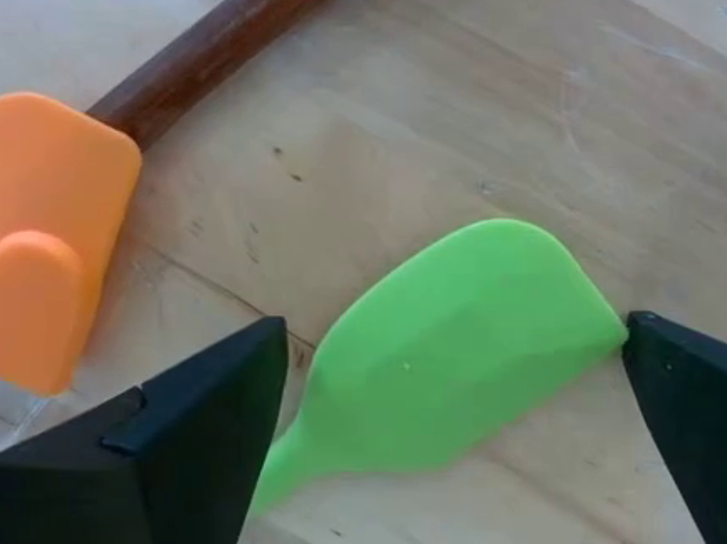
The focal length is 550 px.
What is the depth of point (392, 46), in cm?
8.8
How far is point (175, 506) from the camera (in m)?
0.07
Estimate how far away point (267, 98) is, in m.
0.09
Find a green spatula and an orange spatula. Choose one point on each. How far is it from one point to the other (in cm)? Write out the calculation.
Green spatula: pixel (445, 355), depth ≈ 10.0 cm
Orange spatula: pixel (27, 239), depth ≈ 9.5 cm
Offset in the image plane ≈ 7.6 cm
Depth offset = 10.0 - 9.5 = 0.5 cm
Total distance = √(offset in the image plane² + depth offset²) = √(7.6² + 0.5²) = 7.6 cm
